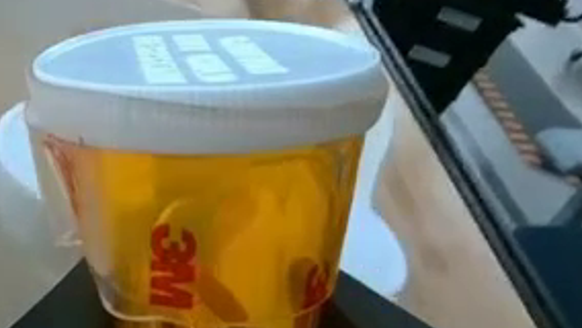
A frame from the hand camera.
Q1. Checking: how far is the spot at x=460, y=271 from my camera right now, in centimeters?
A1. 31.1

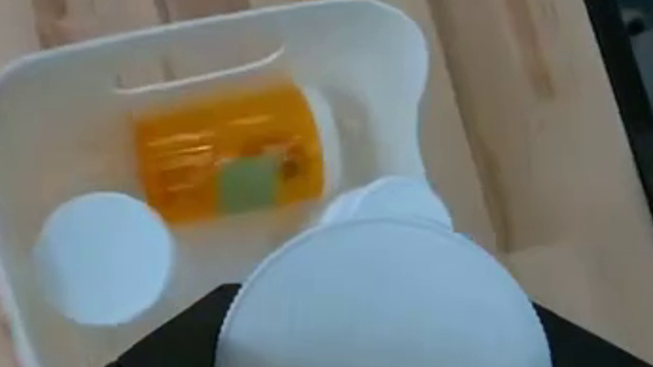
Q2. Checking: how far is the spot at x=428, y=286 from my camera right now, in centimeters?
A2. 8.0

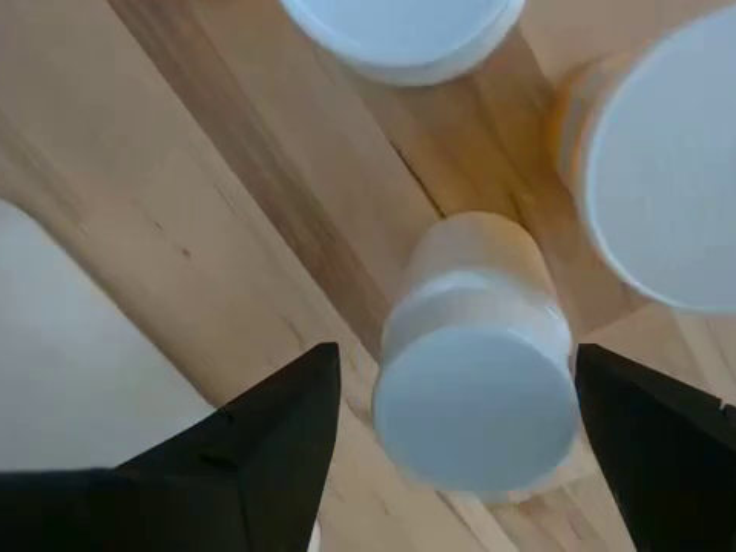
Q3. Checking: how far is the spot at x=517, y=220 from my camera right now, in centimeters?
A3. 14.2

